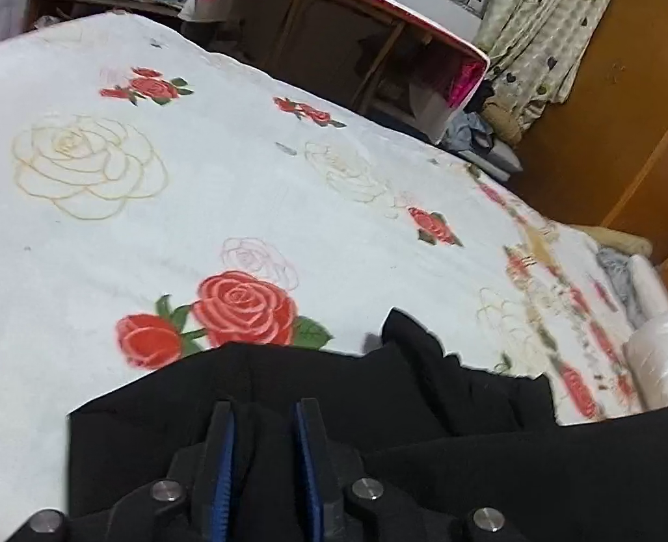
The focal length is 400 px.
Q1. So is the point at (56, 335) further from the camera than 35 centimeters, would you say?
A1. No.

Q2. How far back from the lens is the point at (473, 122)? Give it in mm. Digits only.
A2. 1402

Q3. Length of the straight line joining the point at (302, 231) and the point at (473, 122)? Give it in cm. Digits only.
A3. 124.1

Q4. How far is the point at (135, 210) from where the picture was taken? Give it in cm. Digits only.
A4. 33.9

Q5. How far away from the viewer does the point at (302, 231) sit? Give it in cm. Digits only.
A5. 44.1

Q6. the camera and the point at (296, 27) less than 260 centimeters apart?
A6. Yes.

